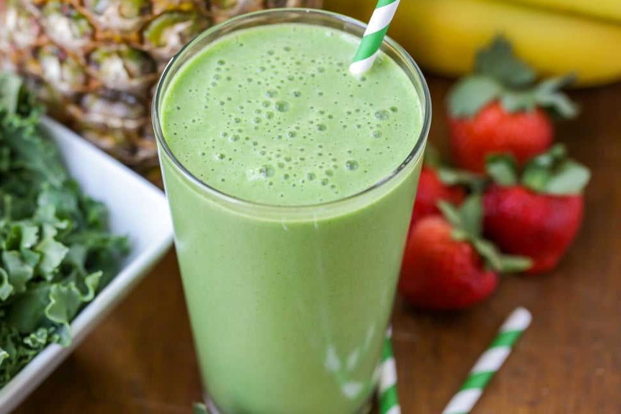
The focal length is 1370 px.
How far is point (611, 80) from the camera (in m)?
0.580
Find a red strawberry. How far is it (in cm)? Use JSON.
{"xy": [504, 110], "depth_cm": 53.7}
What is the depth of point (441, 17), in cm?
56.9
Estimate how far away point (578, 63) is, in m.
0.567
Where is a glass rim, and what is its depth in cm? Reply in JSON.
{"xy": [308, 206], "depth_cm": 36.8}
